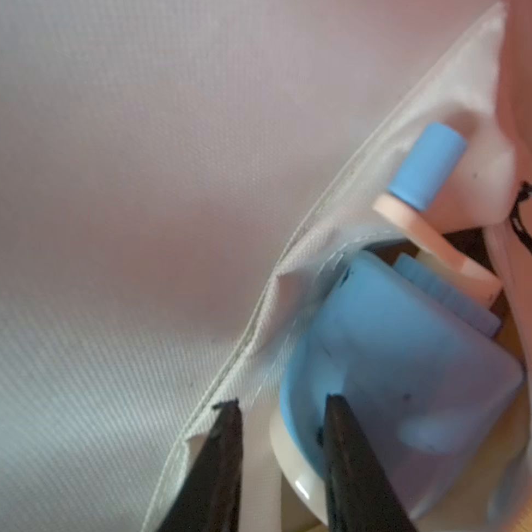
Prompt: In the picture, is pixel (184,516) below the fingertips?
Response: yes

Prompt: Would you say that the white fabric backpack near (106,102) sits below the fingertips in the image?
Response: no

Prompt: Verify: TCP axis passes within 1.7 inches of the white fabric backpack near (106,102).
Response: no

